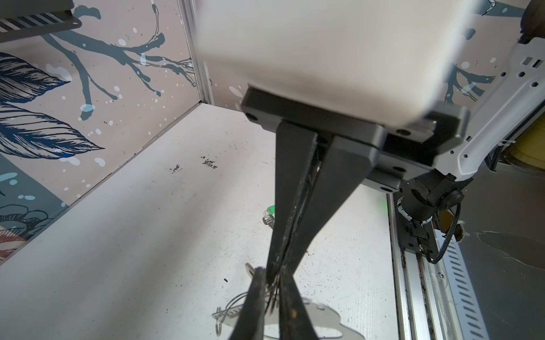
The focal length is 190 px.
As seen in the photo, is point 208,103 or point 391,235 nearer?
point 391,235

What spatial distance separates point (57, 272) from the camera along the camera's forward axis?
1.168 feet

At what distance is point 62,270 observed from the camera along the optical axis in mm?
359

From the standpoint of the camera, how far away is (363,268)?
1.239 ft

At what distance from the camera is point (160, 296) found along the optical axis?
335 mm

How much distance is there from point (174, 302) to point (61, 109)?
0.466 meters

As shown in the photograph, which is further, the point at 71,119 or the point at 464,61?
the point at 464,61

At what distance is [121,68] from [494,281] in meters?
0.965

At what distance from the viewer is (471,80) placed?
510 millimetres

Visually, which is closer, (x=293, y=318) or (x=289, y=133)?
(x=293, y=318)

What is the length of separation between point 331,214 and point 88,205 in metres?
0.591

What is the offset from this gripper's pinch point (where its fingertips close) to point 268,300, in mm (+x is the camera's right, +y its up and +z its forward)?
(-1, -16, 7)

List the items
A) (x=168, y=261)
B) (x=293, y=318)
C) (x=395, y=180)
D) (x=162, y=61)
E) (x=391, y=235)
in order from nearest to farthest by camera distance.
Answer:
(x=293, y=318) < (x=395, y=180) < (x=168, y=261) < (x=391, y=235) < (x=162, y=61)

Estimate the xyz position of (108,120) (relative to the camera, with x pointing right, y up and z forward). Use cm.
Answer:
(-44.5, 11.5, 52.2)

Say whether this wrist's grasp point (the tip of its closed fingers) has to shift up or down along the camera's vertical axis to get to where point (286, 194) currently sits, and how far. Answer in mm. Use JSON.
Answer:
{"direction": "up", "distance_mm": 38}

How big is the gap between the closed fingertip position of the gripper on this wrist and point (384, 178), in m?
0.088

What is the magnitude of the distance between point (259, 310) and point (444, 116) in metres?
0.101

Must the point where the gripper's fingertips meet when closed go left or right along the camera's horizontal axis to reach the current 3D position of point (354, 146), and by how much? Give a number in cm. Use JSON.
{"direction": "right", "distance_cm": 3.6}

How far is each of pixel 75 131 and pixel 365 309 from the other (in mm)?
719

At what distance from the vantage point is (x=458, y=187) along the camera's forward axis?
350 millimetres

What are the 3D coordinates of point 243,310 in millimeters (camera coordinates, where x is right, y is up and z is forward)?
(-10, -48, 67)

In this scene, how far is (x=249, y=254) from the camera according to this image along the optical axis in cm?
38.8

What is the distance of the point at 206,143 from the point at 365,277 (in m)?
0.540

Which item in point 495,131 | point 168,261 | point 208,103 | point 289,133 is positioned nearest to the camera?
point 289,133

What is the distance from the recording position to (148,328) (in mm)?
305

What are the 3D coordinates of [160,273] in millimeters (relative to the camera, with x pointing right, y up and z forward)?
(-208, -190, 359)

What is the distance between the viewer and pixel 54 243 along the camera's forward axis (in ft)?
1.289
